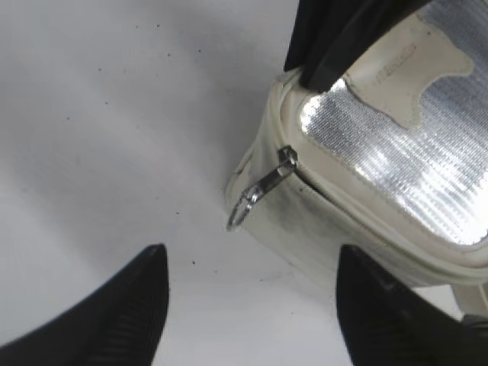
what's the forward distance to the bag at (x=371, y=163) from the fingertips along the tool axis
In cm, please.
That'd be 7.4 cm.
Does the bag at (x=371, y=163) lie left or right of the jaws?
For the bag at (x=371, y=163), it's right.
